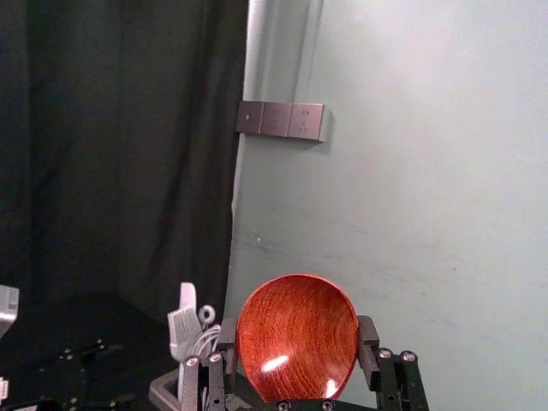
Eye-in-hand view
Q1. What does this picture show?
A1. It shows a gripper with a glossy wooden bowl in front of a pale wall and a dark curtain.

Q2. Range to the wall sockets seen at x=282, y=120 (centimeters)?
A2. Roughly 85.6 cm

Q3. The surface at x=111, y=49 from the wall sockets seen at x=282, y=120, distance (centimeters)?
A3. Roughly 42.0 cm

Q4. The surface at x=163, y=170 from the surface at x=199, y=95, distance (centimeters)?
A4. Roughly 22.1 cm

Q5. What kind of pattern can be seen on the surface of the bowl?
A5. The bowl has a streaky wood grain pattern.

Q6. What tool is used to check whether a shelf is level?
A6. A spirit level.

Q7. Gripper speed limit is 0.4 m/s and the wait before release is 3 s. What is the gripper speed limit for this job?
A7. The gripper speed limit is 0.4 m/s.

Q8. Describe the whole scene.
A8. A black gripper at the bottom of the view has a shiny reddish-brown wooden bowl between its fingers. Behind it is a pale grey-green wall with a row of socket plates, and a black curtain hangs on the left. Some white and grey equipment with cables sits near the lower left.

